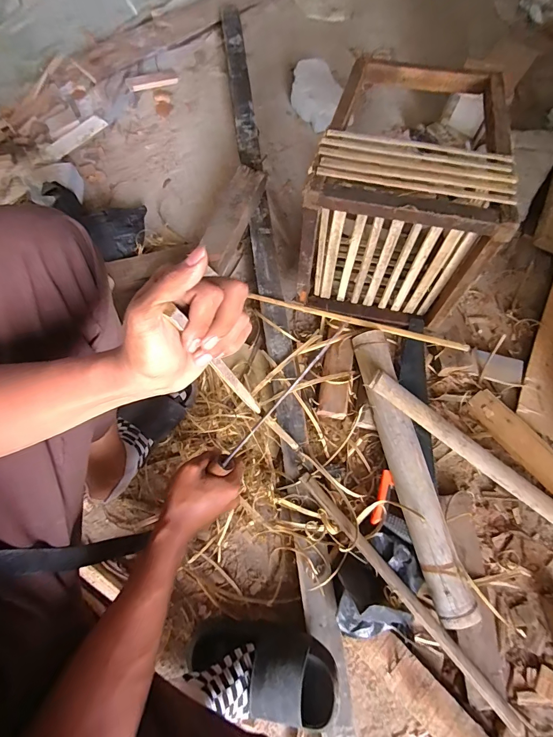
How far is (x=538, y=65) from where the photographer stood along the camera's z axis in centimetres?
108.8

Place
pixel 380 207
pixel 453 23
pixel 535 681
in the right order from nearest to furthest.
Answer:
pixel 380 207
pixel 535 681
pixel 453 23

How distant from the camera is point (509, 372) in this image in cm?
75.1

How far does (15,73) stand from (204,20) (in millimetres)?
580

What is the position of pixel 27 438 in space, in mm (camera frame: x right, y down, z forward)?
(-209, 59, 300)

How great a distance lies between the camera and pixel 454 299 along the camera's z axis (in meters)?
0.633

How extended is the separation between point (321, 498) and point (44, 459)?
429 millimetres

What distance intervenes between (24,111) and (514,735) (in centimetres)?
173.2

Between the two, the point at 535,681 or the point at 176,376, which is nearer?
the point at 176,376

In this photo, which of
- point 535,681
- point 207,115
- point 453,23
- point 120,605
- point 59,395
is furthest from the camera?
point 453,23

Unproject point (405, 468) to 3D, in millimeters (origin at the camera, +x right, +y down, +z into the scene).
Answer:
(234, 181, 645)

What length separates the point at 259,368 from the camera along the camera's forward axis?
30.36 inches

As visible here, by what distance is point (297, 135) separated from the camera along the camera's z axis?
0.994m

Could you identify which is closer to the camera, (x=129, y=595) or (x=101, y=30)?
(x=129, y=595)

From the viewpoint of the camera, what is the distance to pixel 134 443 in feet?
2.101

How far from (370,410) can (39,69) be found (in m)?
1.323

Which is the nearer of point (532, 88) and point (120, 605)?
point (120, 605)

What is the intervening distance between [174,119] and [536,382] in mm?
1159

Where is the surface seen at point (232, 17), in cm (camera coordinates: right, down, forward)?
(-13.3, -105.8, 107.7)

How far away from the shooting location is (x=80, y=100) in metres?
1.043

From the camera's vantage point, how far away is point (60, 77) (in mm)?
1062

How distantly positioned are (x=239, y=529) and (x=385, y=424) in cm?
34.1

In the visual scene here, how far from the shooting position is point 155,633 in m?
0.350
